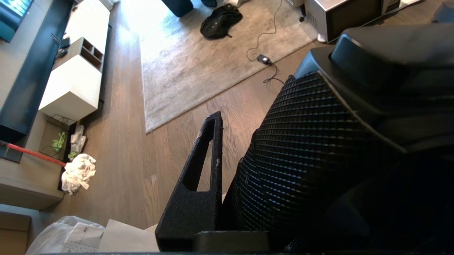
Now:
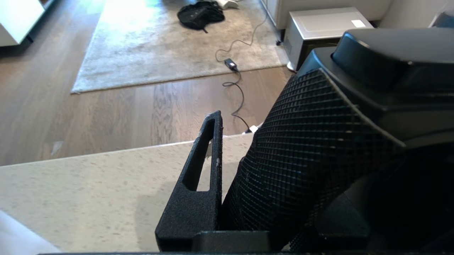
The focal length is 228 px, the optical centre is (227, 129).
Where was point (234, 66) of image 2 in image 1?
[267, 59]
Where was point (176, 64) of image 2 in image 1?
[216, 78]
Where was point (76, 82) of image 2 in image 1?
[146, 123]
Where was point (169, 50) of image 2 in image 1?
[205, 67]
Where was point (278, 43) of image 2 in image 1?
[301, 19]
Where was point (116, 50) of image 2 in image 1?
[164, 84]
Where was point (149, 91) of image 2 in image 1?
[203, 110]
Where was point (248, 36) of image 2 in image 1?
[270, 24]
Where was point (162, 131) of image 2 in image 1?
[227, 141]
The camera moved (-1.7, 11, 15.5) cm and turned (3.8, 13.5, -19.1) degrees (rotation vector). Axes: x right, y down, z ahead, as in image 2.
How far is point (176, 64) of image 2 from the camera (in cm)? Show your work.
In image 1: (216, 78)
Lens distortion: small
Without the rotation = (216, 78) rotated by (-3.8, -13.5, 19.1) degrees = (178, 82)
Disparity in y = 82 - 64 = 18 px
Pixels from centre = 82 - 129 = -47 px
Depth = (focal length * move down - pixels from centre * move ahead) / disparity = (228 * 11 - (-47) * 15.5) / 18 = (2508 - (-728.5)) / 18 = 3236.5 / 18 = 179.8 cm
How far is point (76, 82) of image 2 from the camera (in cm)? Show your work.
In image 1: (146, 123)
Lens distortion: small
Without the rotation = (146, 123) rotated by (-3.8, -13.5, 19.1) degrees = (85, 99)
Disparity in y = 99 - 82 = 17 px
Pixels from centre = 99 - 129 = -30 px
Depth = (focal length * move down - pixels from centre * move ahead) / disparity = (228 * 11 - (-30) * 15.5) / 17 = (2508 - (-465)) / 17 = 2973 / 17 = 174.9 cm
